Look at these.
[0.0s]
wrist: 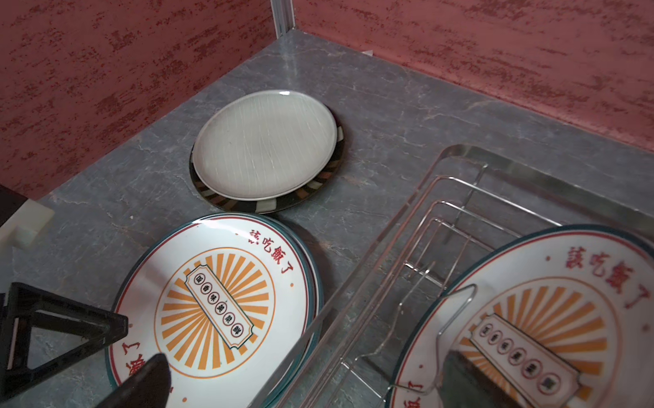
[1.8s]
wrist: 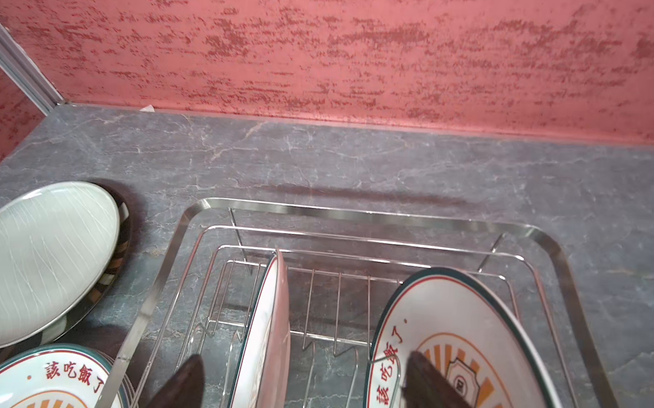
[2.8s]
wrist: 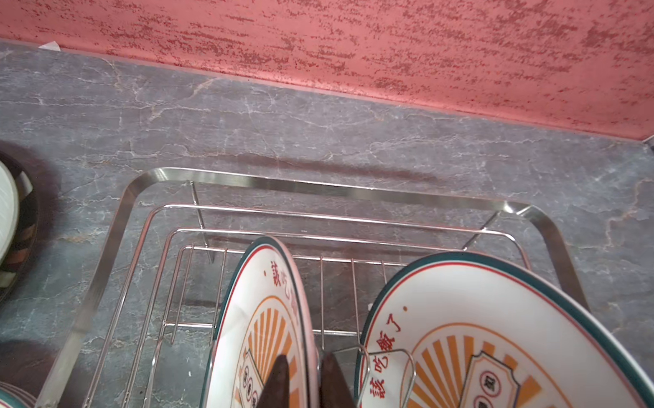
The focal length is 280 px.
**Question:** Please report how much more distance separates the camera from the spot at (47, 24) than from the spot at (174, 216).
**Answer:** 83 mm

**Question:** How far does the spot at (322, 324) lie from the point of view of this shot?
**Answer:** 259 mm

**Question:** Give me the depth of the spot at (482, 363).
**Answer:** 159 mm

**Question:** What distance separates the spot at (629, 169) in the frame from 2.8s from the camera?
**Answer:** 450 mm

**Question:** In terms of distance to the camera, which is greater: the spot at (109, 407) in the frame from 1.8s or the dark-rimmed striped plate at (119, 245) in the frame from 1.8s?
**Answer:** the dark-rimmed striped plate at (119, 245) in the frame from 1.8s

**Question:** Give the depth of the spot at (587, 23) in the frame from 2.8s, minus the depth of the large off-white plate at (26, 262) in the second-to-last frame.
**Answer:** 54 mm

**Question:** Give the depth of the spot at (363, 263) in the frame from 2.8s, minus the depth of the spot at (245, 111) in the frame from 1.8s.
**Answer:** -213 mm

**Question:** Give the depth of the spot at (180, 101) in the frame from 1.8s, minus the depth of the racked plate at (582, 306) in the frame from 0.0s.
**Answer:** 356 mm

